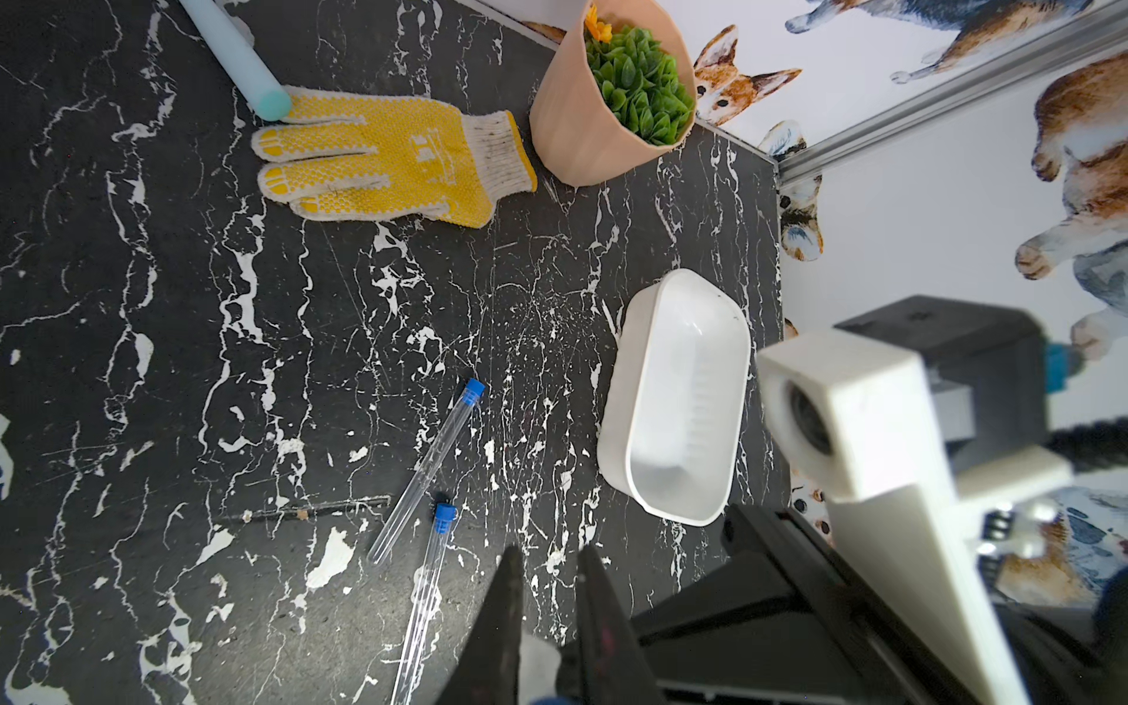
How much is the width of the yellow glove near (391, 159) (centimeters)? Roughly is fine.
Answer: 11 cm
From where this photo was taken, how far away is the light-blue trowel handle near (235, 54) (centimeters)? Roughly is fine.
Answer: About 27 cm from the camera.
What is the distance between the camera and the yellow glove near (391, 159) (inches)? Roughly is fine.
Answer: The yellow glove near (391, 159) sits about 13 in away.
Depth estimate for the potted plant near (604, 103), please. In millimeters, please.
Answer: Maybe 312 mm.
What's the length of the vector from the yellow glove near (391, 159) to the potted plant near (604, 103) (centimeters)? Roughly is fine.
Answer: Straight line: 18 cm.
